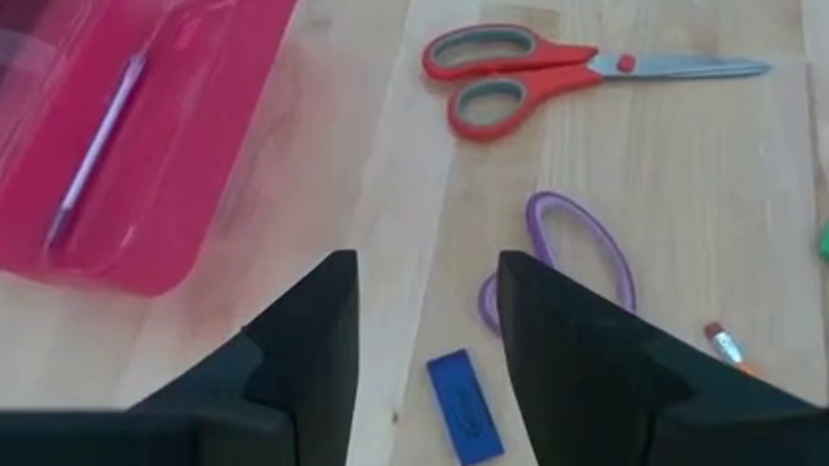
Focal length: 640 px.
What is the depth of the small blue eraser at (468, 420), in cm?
27.3
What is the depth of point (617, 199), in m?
0.335
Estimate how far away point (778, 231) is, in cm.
31.8
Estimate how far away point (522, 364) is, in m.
0.093
